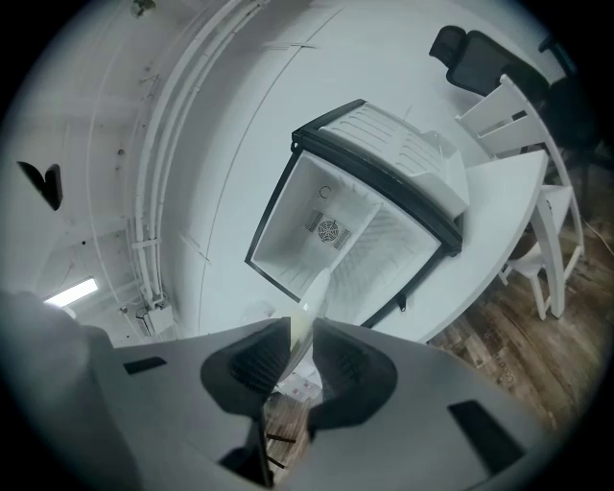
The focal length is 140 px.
The picture puts the point at (185, 184) at a depth of 146.0 centimeters.
Along the camera's viewing axis, the point at (289, 220) is 52.1 centimeters out.
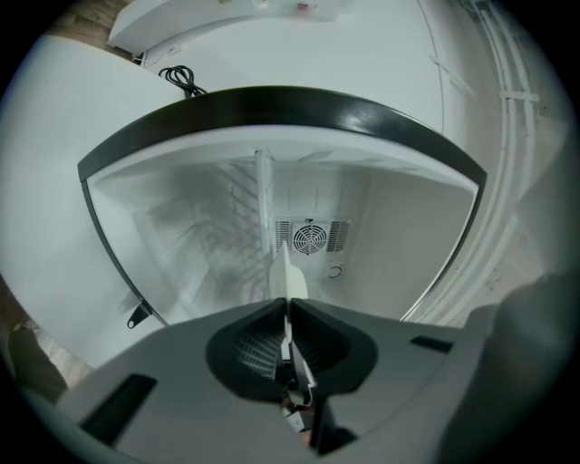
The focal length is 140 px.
The picture puts the point at (188, 278) at a depth of 22.4 centimeters.
Along the camera's viewing axis, the point at (206, 202) is 26.9 centimeters out.
